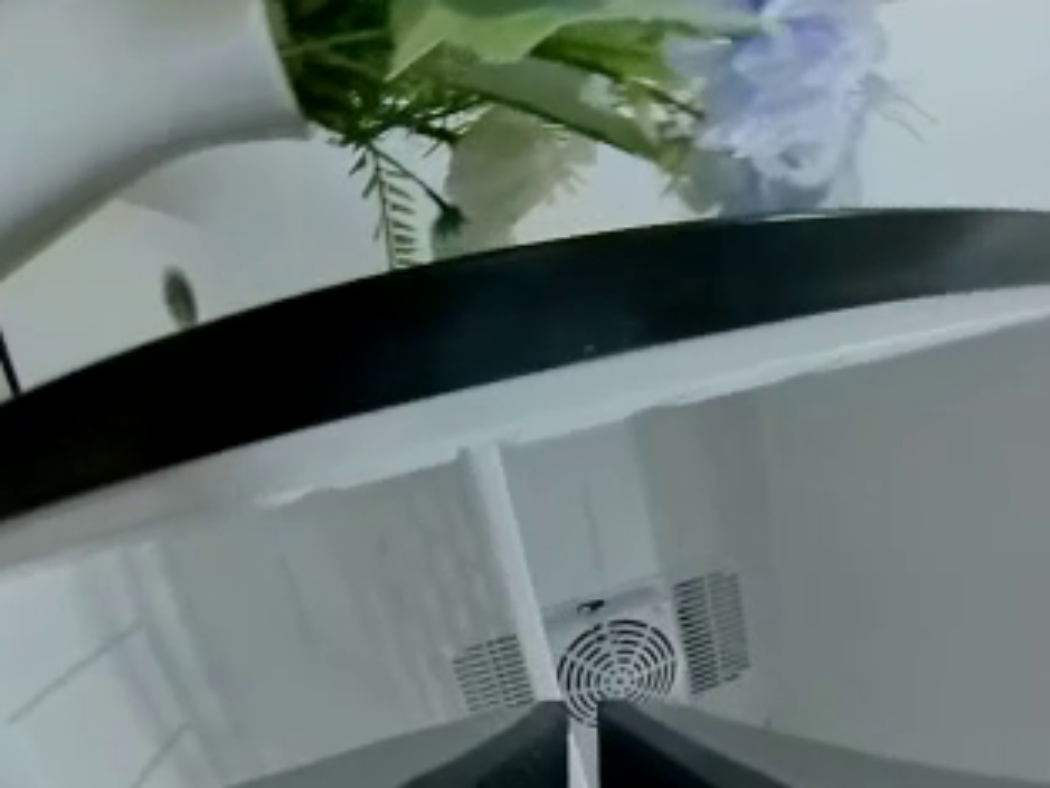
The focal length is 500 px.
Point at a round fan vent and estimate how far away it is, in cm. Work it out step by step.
Position in the image: (618, 658)
Edge pixels: (560, 684), (671, 647)
Apparent span = sqrt((671 - 560)**2 + (684 - 647)**2) = 117 px
Physical span ~ 7.6 cm
Depth = focal length * physical span / apparent span = 500 * 7.6 / 117 = 32.5 cm
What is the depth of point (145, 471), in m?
0.067
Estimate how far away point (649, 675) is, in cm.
31.4
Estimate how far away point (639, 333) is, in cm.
8.0
